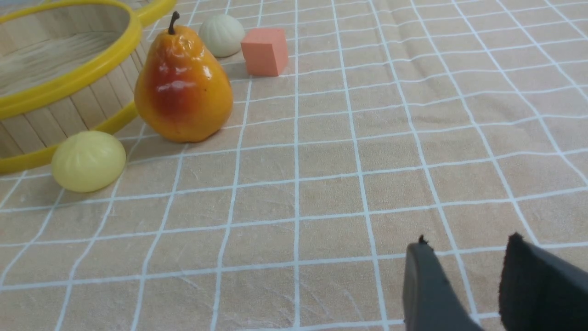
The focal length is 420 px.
Which of the two, the surface at x=129, y=95 or the surface at x=466, y=220, is further from the camera?
A: the surface at x=129, y=95 B: the surface at x=466, y=220
A
distance from camera to the surface at x=4, y=178?
A: 22.6 centimetres B: 36.9 centimetres C: 60.2 centimetres D: 98.3 centimetres
B
Work out how far the surface at x=296, y=81 is from the camera's viewpoint.
A: 42.2 centimetres B: 85.5 centimetres
A
In this picture, how far from the camera is the surface at x=238, y=90?
A: 5.4 centimetres B: 21.3 centimetres C: 10.7 centimetres D: 42.4 centimetres
D
